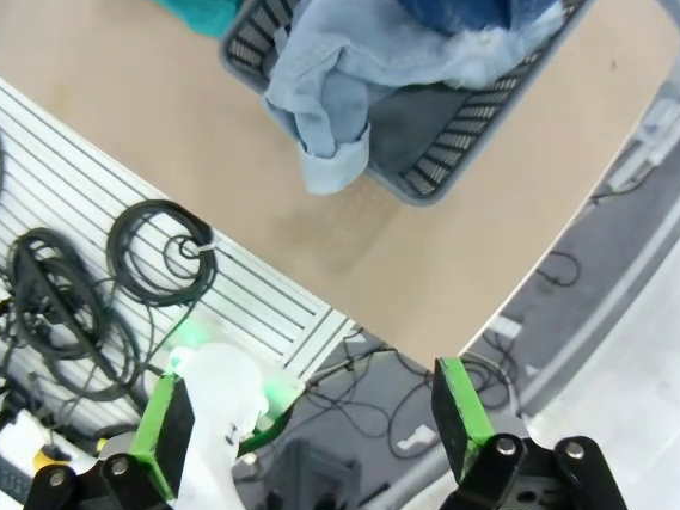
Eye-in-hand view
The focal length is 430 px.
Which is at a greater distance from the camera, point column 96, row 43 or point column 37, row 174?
point column 37, row 174
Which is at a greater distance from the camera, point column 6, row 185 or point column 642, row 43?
point column 6, row 185
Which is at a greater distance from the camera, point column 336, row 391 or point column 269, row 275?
point column 336, row 391
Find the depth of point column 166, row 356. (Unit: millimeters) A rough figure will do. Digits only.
681
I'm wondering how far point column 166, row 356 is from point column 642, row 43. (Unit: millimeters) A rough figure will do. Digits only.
856
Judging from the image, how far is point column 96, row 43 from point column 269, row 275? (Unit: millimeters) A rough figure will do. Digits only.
407
